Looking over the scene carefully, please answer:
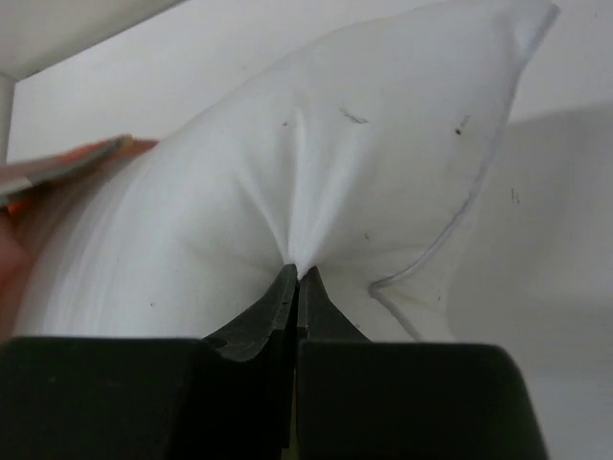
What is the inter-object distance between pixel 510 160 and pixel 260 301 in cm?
30.9

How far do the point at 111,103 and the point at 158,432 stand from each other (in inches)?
27.58

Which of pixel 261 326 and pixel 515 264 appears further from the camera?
pixel 515 264

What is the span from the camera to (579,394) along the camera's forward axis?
286 millimetres

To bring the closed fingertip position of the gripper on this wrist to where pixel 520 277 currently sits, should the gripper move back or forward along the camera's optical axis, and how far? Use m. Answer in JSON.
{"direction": "forward", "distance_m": 0.167}

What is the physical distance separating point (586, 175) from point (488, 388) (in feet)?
1.147

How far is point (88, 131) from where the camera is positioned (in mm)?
630

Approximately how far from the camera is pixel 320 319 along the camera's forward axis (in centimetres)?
9.0

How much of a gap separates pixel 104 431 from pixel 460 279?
0.343 meters

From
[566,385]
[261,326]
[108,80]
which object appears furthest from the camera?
[108,80]

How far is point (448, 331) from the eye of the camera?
331mm

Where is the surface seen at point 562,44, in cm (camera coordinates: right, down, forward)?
(21.9, -16.1, 32.8)

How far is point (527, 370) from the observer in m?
0.304

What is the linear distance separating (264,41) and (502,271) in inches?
15.43

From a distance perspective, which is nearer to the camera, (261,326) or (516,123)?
(261,326)

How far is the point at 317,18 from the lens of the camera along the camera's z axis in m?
0.449

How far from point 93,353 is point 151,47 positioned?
67.2cm

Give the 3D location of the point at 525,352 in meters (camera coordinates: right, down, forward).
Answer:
(0.173, 0.103, 0.306)

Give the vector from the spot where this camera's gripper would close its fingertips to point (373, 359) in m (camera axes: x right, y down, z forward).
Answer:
(0.011, -0.008, -0.117)

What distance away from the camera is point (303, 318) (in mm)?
91

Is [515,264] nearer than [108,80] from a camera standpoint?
Yes

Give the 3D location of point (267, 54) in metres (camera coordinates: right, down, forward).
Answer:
(-0.060, -0.220, 0.475)

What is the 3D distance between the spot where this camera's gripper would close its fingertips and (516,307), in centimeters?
24.6

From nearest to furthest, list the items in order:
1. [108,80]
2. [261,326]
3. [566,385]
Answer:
[261,326] → [566,385] → [108,80]

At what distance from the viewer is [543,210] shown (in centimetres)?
31.6

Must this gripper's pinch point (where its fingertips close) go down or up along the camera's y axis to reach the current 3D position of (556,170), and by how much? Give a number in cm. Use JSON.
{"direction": "up", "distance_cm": 6.8}

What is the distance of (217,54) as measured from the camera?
0.517 metres
